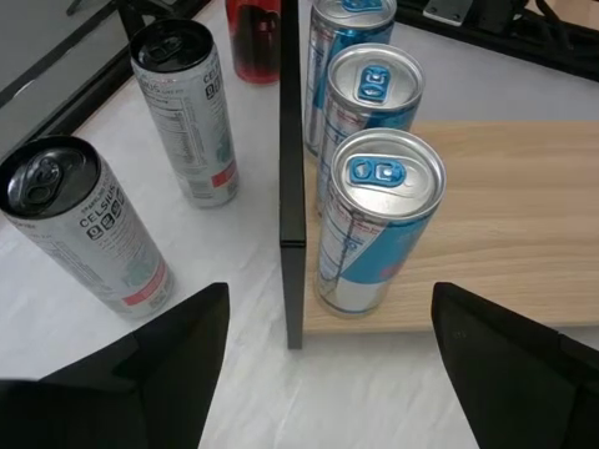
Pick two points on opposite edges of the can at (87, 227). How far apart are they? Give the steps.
Actual size ≈ 5.2 cm
Edges: (56, 259), (123, 192)
Apparent size = √((123 − 56)² + (259 − 192)²) = 95 px
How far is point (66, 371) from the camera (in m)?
0.06
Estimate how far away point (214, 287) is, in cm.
10.2
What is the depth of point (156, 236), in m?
0.37
